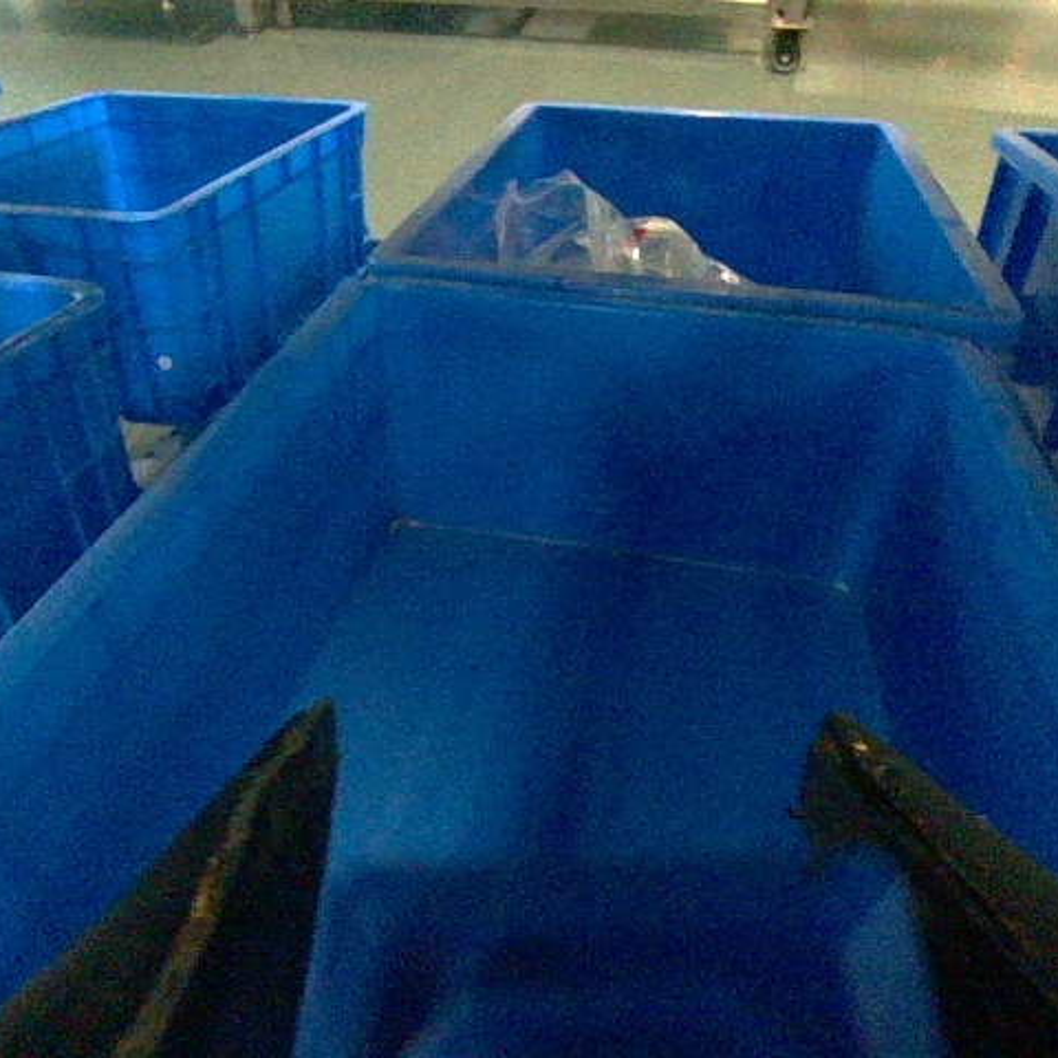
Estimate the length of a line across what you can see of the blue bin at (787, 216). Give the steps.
True size ~ 35.5 cm
Opposite edges: (454, 176), (972, 239)
Size in pixels = sqrt((972 - 454)**2 + (239 - 176)**2) = 522 px
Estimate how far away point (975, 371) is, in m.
0.40
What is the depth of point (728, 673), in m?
0.46
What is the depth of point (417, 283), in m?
0.48
